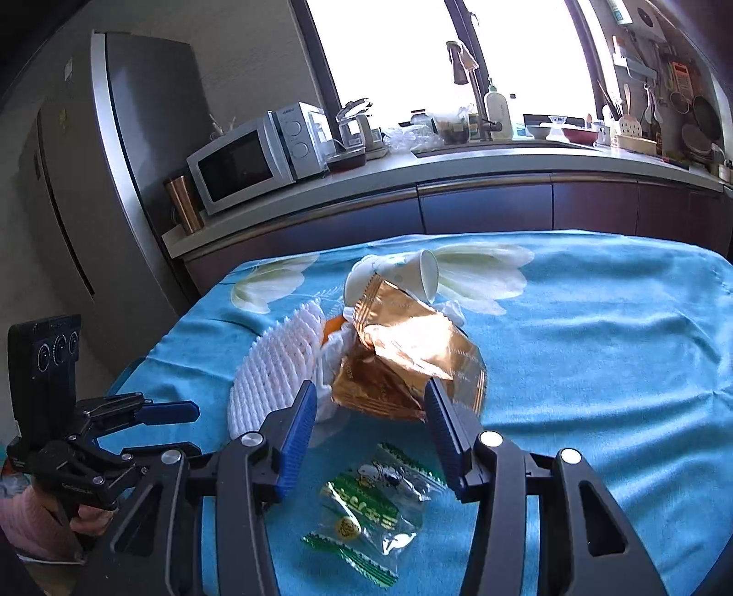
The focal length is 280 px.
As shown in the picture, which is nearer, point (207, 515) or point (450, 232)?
point (207, 515)

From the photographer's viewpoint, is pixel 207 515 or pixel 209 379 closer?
pixel 207 515

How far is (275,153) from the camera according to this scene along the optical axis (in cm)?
67.9

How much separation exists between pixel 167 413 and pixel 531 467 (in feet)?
0.805

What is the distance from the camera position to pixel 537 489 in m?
0.061

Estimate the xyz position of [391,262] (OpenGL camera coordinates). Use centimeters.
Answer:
(2.1, 5.2, -26.0)

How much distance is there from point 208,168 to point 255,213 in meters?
0.367

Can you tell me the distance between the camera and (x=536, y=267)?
26.3 centimetres

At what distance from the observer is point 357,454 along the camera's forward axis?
0.167m

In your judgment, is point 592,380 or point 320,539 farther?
point 592,380

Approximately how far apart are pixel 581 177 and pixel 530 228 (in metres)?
0.207

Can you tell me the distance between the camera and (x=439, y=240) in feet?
1.142

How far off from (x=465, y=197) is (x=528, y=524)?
24.19 inches

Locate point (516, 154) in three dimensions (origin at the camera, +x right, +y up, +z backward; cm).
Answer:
(32.9, 36.4, -48.8)

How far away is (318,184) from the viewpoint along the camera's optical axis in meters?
0.632

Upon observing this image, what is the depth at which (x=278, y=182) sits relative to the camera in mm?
739

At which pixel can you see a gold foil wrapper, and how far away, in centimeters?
(407, 358), 15.8 centimeters

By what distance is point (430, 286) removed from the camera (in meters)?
0.267
